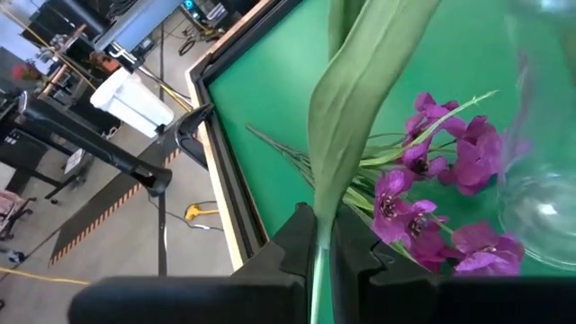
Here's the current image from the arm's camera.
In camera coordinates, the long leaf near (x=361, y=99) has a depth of 0.083 meters.
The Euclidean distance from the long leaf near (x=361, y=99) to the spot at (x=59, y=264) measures 3.276 meters.
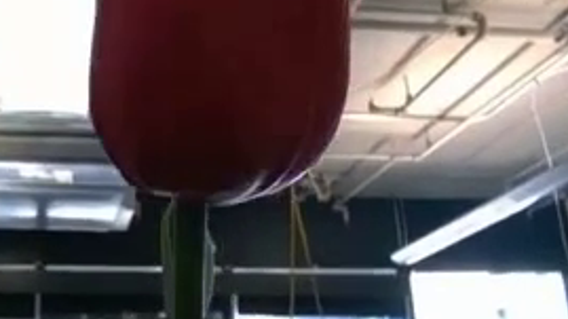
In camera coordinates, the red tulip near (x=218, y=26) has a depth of 0.095 meters.
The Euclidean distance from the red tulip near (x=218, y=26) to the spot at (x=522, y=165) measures 5.250 meters.
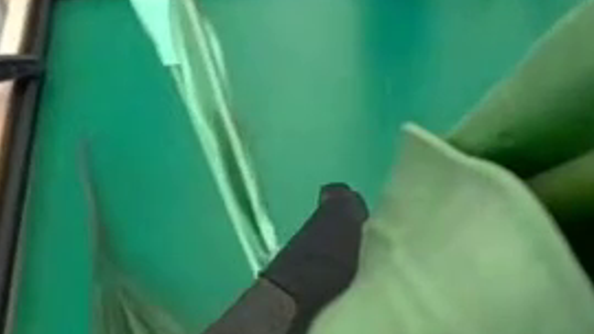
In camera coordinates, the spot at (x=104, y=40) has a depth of 0.642 meters.
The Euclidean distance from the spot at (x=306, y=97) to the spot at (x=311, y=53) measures 0.060 meters.
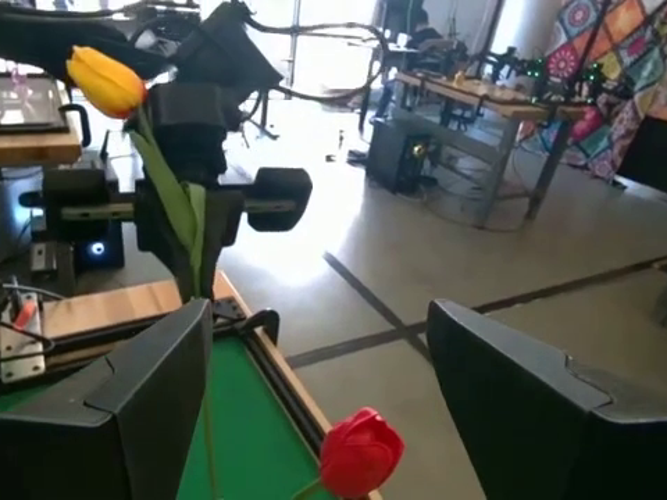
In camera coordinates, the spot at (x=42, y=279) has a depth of 1.682 meters.
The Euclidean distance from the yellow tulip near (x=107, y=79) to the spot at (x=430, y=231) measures 2.976 meters.
